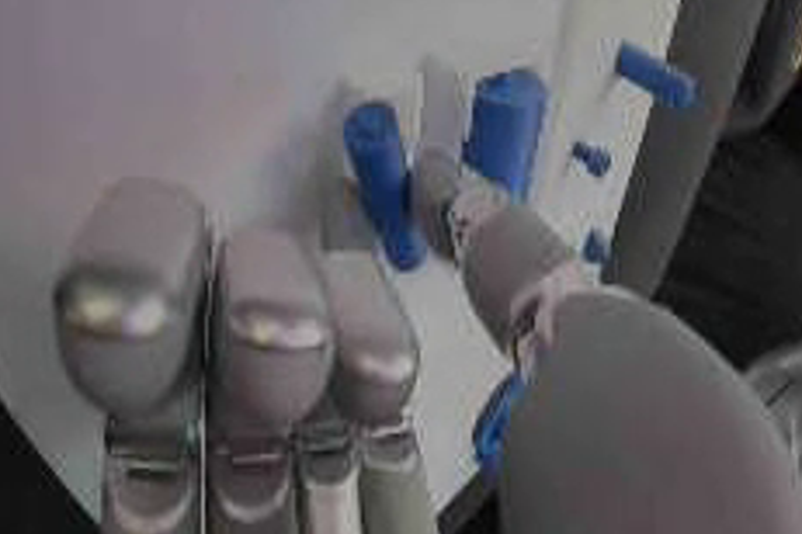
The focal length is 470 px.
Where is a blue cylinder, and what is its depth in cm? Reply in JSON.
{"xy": [508, 109], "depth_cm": 14.0}
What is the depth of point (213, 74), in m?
0.096
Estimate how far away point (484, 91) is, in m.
0.142
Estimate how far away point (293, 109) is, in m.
0.116
